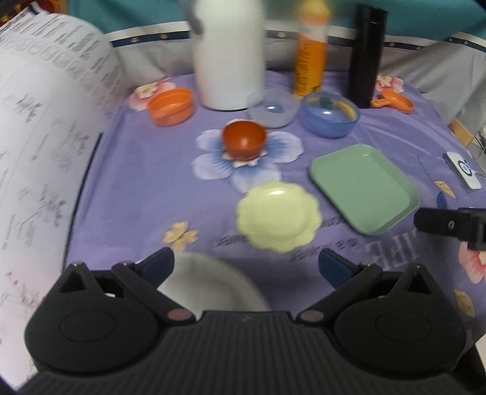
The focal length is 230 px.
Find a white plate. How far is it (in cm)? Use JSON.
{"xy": [210, 283], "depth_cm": 20.6}
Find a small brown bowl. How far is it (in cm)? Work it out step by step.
Position in the image: (244, 138)
Endpoints: (222, 140), (265, 140)
Size in pixels = 265 - 222 = 43 px
Physical size ≈ 6.3 cm
Distance = focal length * physical size / size in pixels = 230 * 6.3 / 43 = 33.7 cm
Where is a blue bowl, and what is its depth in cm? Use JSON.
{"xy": [330, 114], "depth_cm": 39.8}
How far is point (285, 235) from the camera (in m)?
0.248
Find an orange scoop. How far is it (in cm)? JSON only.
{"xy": [395, 102], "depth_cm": 43.9}
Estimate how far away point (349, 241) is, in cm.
24.1
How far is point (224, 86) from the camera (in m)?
0.385
